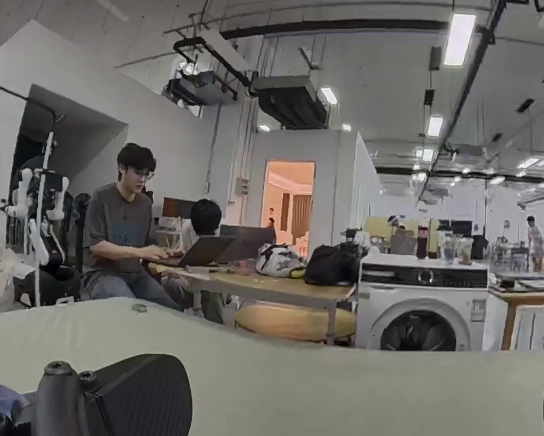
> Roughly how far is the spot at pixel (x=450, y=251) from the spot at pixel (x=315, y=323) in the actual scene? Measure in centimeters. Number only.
83.9
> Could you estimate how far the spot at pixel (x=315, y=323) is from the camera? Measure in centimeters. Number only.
170.1
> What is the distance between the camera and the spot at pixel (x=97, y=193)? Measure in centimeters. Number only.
170.5
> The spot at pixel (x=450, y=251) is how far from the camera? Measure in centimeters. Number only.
127.9
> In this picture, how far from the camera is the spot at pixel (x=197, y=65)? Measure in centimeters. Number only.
553.2
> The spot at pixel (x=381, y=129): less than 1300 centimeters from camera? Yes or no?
yes
